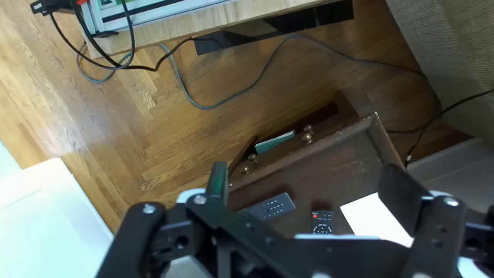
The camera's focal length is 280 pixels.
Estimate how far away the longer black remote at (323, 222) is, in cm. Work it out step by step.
Physical span ≈ 4.3 cm
Edges: (312, 222), (332, 222)
Apparent span = 332 - 312 = 20 px
Depth = focal length · physical span / apparent span = 280 · 4.3 / 20 = 60.2 cm
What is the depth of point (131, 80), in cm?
143.6
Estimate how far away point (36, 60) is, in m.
1.537
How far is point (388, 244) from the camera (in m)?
0.093
